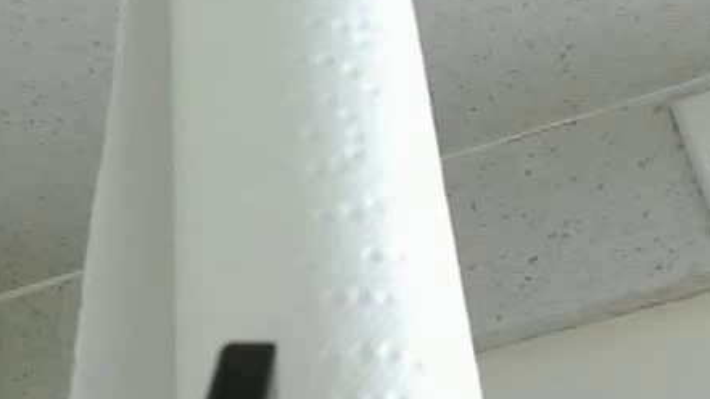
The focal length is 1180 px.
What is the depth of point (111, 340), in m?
0.23
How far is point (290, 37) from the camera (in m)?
0.25
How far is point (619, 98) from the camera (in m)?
0.58
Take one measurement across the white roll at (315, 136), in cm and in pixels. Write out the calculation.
True size ≈ 5.5 cm
Edge pixels: (173, 162), (429, 116)
Size in pixels = √((429 − 173)² + (162 − 116)²) = 260 px
